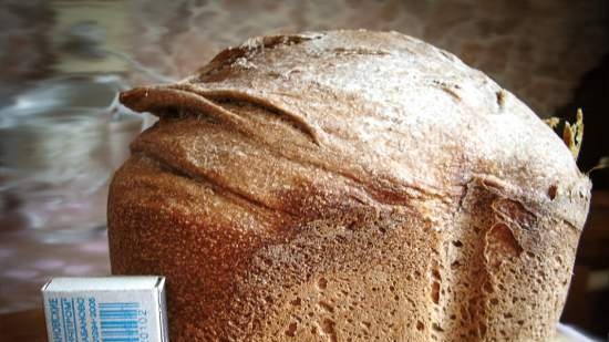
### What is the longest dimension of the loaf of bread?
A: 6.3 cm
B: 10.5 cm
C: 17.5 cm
C

